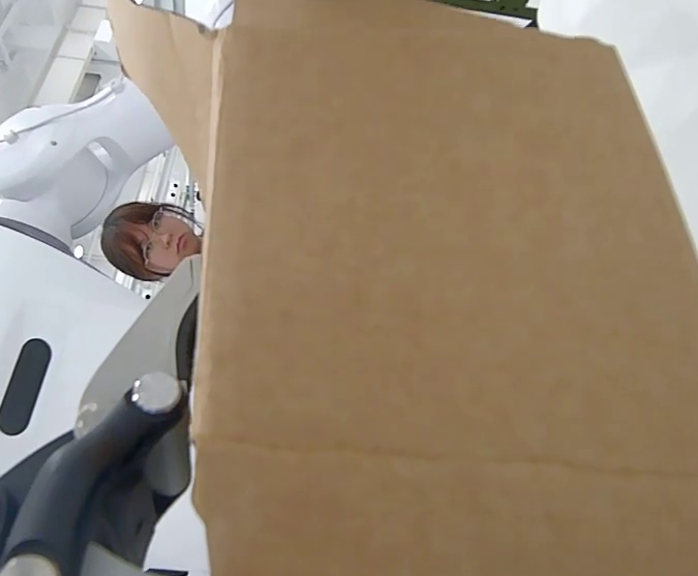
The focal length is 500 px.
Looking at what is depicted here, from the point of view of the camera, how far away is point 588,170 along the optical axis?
0.087 m

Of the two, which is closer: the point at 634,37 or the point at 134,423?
the point at 134,423

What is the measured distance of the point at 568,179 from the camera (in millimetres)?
86

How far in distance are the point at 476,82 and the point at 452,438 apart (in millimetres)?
64

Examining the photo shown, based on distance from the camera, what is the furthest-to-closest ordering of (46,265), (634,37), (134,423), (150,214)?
(150,214) > (634,37) > (46,265) > (134,423)

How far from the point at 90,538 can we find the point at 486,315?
6.0cm

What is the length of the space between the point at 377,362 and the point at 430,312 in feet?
0.034

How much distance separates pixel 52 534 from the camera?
0.182ft

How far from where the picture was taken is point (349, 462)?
0.059 metres

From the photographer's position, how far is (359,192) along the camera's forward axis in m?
0.076

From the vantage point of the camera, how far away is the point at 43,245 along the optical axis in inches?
14.68

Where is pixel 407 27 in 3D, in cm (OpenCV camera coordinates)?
(1.1, -5.0, 9.5)

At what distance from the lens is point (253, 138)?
0.077 meters

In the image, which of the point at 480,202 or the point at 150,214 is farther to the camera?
the point at 150,214

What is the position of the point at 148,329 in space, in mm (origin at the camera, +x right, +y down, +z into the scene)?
(-40, 8, 93)

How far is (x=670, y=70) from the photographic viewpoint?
0.386 meters

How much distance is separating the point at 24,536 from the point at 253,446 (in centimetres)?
3.1

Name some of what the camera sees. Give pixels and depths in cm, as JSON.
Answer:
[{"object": "carton", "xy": [464, 352], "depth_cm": 6.8}]
